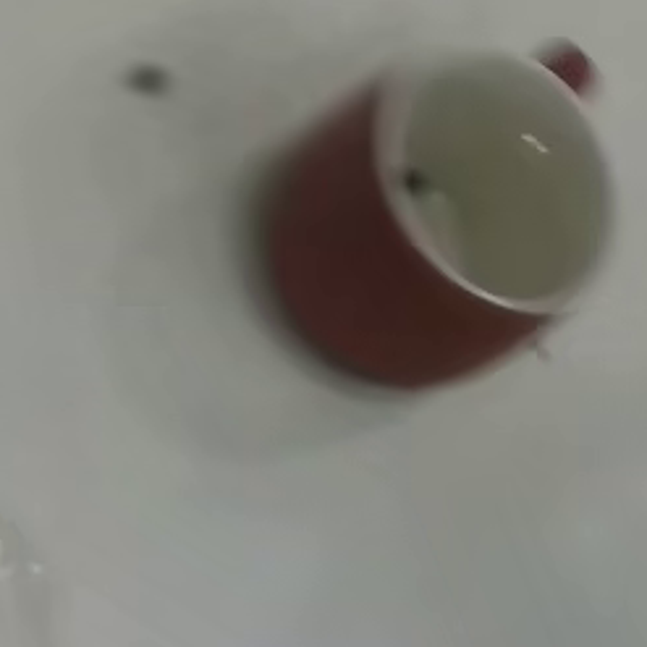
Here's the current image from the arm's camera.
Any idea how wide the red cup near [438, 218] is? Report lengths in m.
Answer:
The red cup near [438, 218]: about 0.103 meters.
